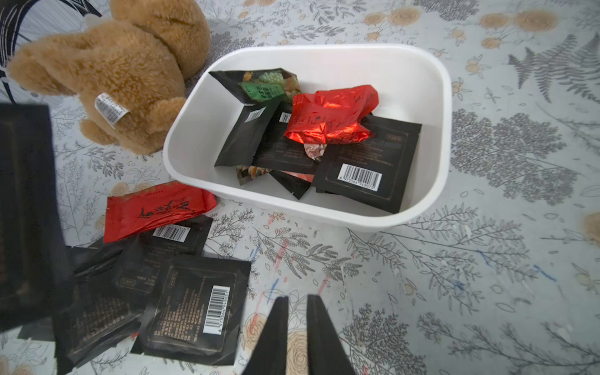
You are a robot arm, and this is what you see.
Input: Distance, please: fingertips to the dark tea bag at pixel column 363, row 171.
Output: 12.9 centimetres
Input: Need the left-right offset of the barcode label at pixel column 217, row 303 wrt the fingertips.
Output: left: 7.2 centimetres
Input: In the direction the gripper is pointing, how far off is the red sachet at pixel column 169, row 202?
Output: 13.3 centimetres
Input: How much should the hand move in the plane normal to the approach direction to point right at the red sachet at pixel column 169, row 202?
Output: left: 14.0 centimetres, down: 2.7 centimetres
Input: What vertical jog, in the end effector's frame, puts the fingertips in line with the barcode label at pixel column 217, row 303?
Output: down: 8.1 centimetres
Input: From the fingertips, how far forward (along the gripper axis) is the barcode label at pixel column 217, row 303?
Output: 6.1 centimetres
